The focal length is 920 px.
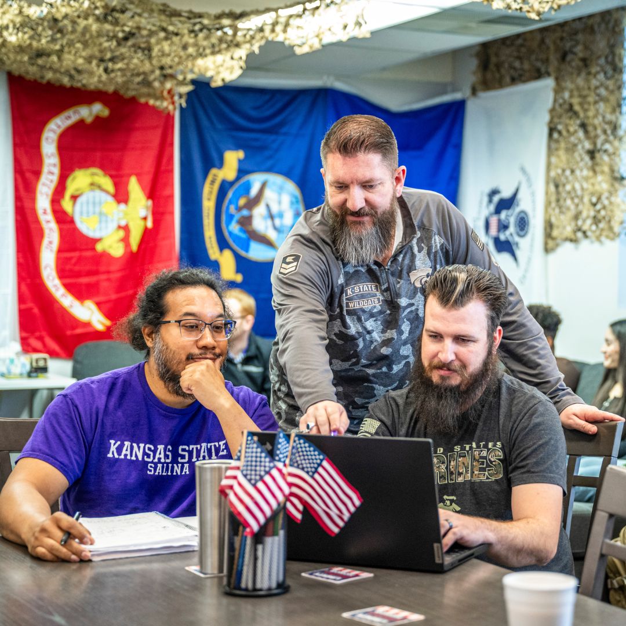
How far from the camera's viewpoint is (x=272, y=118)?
274 inches

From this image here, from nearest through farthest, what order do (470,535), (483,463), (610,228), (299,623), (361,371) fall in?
(299,623), (470,535), (483,463), (361,371), (610,228)

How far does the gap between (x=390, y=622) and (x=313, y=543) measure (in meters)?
0.34

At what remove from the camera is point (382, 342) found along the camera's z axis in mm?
2533

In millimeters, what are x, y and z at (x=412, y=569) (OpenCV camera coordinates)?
(173, 443, 1599)

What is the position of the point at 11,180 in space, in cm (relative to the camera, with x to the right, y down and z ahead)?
(-198, -87, 607)

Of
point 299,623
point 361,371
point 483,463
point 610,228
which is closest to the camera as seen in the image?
point 299,623

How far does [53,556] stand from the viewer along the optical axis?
5.45 feet

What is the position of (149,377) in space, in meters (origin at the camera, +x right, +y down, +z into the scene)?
(-0.40, 0.16, 2.28)

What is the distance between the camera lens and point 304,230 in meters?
2.55

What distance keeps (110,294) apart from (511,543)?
16.4ft

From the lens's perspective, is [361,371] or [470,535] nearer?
[470,535]

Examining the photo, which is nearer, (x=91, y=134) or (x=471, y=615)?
(x=471, y=615)

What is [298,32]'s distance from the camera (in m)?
4.92

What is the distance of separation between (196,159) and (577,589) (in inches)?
202

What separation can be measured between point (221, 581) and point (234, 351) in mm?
3865

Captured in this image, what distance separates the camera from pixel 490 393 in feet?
6.91

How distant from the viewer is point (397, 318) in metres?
2.54

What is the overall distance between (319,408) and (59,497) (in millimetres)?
619

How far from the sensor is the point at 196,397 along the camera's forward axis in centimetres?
217

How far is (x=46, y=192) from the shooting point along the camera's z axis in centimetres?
616

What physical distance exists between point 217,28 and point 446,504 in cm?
364

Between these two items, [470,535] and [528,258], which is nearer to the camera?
[470,535]
